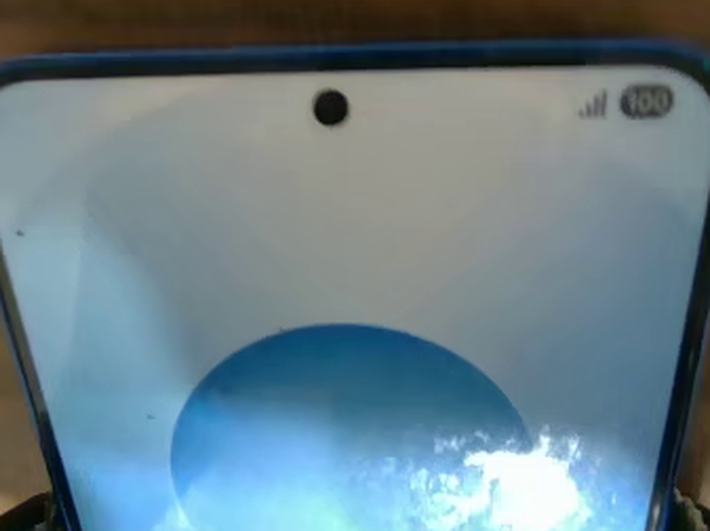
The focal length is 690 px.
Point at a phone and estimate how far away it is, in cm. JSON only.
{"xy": [355, 251], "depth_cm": 6.9}
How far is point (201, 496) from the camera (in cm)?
8.2
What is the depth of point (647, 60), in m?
0.062
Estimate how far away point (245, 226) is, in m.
0.068
